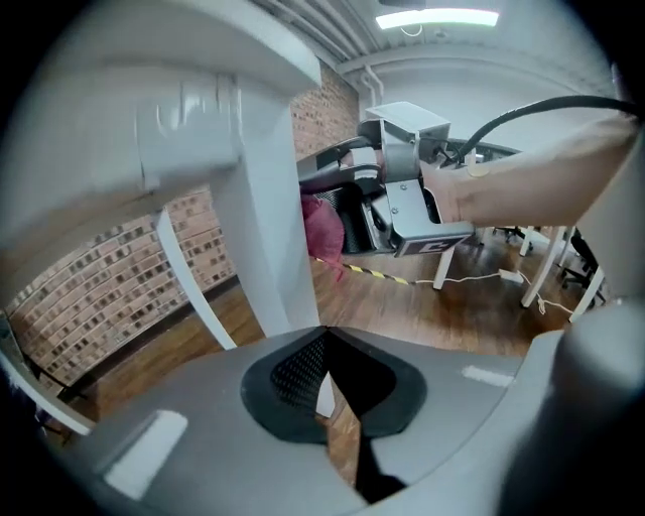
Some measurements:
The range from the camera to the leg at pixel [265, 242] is 0.098 meters.
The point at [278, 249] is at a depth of 0.110 meters.
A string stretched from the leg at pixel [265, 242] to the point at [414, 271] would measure 1.242 meters.
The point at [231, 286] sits 1.080 meters from the camera.
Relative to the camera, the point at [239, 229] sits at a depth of 0.098 meters.
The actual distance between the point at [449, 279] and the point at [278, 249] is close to 1.281 meters.
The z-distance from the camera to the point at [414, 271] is 1.085 meters.
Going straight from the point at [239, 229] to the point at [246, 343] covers 0.822 meters.
